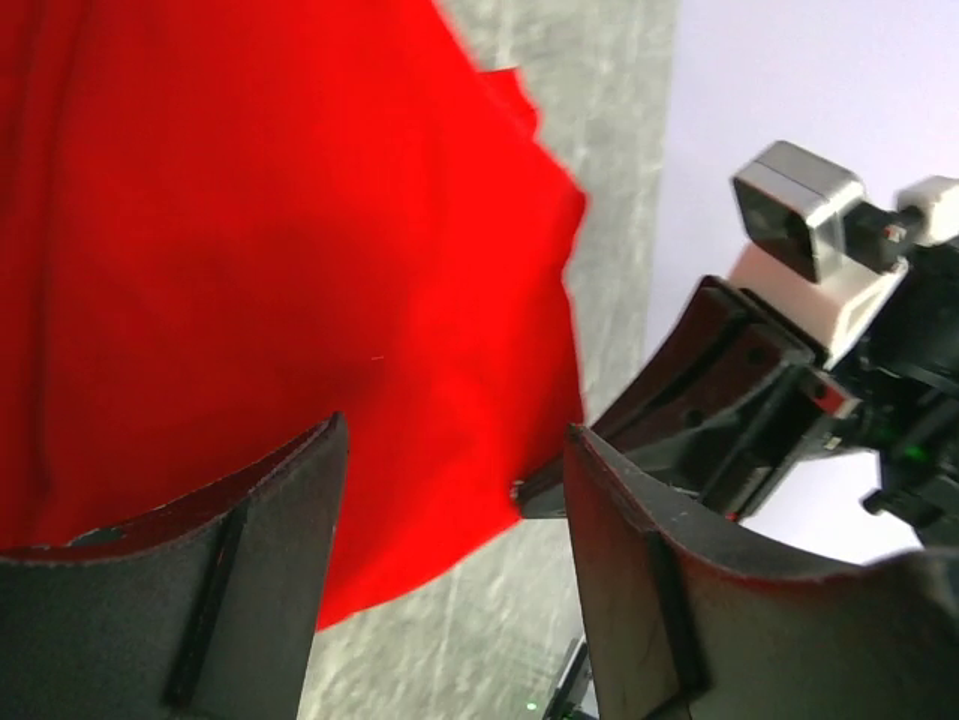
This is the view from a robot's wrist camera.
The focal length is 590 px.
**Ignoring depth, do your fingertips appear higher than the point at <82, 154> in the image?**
No.

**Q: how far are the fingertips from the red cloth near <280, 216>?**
The fingertips are 7.4 cm from the red cloth near <280, 216>.

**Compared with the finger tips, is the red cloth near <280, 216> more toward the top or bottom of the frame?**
The red cloth near <280, 216> is nearer the top of the frame than the finger tips.

